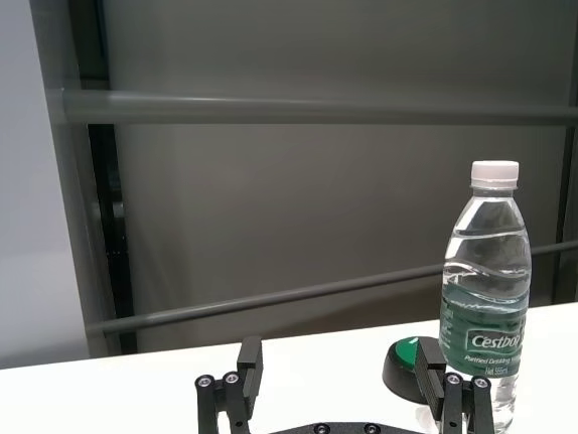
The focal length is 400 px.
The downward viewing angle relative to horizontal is 10 degrees.
